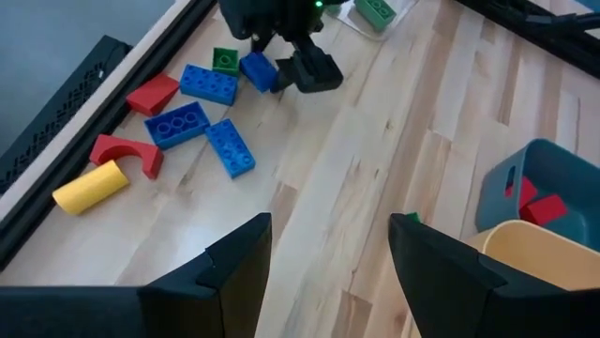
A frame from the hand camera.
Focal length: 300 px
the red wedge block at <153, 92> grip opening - 3 cm
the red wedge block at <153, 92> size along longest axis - 6 cm
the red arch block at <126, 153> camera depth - 33 cm
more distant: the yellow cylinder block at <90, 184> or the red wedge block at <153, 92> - The red wedge block
